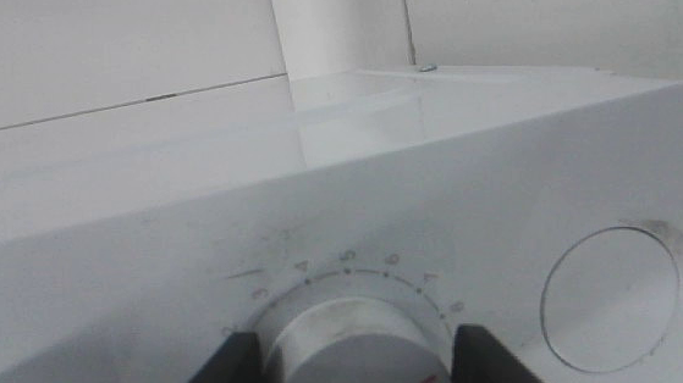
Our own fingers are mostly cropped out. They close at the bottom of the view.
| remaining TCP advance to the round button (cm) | 1.9 |
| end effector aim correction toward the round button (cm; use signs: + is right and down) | 5.9, -0.6 |
